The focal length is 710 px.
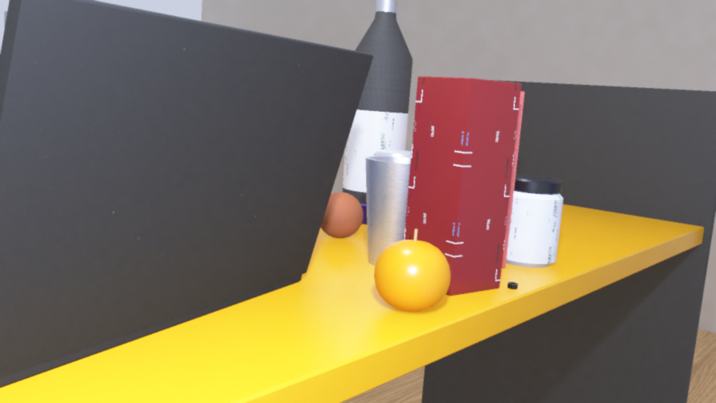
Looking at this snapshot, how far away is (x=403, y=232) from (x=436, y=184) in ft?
0.284

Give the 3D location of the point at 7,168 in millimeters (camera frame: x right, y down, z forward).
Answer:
(-168, -16, 339)

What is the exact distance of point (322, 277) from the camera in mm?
681

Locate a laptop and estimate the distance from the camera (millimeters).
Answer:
(155, 171), 429 millimeters

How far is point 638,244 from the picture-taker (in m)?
0.985

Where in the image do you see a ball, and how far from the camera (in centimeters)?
(342, 216), 84.0 centimeters

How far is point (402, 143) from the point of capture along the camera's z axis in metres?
1.016

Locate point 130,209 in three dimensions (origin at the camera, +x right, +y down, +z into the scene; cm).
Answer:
(-13.6, 0.5, 42.4)

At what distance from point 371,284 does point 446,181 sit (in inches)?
4.73

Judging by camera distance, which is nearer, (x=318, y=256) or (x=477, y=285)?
(x=477, y=285)

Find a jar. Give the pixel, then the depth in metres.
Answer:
[535, 221], 0.775 metres

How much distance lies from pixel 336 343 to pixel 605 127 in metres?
0.946

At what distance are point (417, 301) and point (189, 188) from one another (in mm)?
209

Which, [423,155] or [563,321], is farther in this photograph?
[563,321]

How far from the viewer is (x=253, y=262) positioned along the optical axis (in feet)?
1.873

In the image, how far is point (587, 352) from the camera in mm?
1339

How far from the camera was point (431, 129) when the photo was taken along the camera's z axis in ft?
2.161

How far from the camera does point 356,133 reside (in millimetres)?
1004

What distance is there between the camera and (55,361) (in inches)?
16.53

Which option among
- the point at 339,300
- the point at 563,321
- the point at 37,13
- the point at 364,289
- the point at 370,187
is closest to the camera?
the point at 37,13

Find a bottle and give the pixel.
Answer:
(379, 98)
